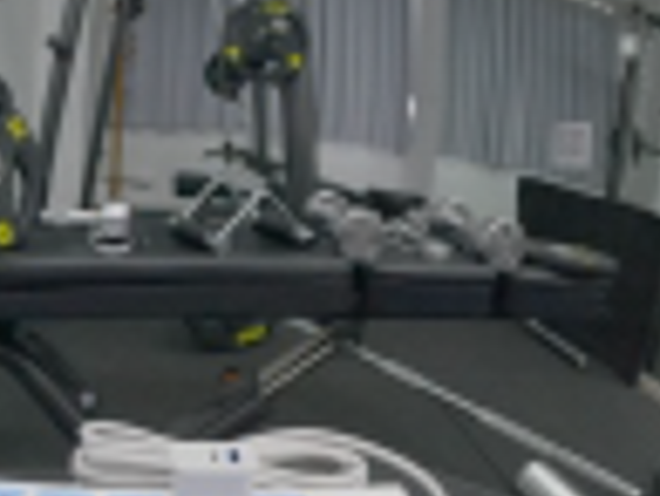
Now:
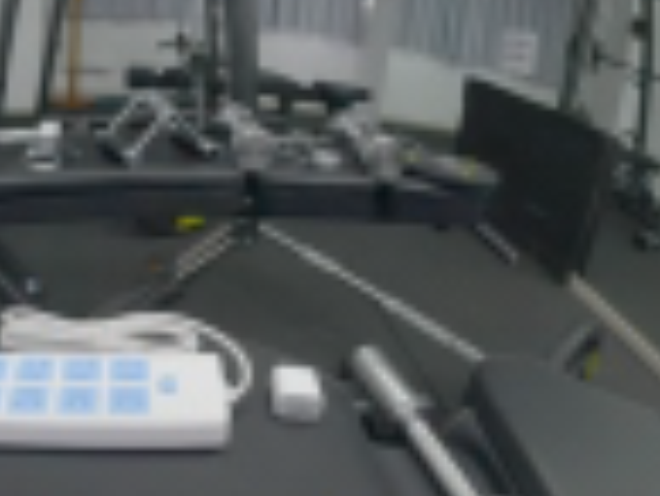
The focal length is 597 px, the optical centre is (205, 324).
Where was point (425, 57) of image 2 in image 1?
[468, 165]
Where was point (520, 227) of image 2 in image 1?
[585, 330]
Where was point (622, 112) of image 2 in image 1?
out of view
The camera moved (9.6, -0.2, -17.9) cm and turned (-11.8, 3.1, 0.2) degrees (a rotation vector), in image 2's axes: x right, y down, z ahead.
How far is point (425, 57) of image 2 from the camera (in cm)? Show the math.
Same point in image 1: (468, 165)
Lens distortion: too large to triangulate
Depth ~ 446.9 cm
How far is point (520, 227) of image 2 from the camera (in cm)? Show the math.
Same point in image 1: (585, 330)
Lens distortion: too large to triangulate
Depth ~ 251.7 cm
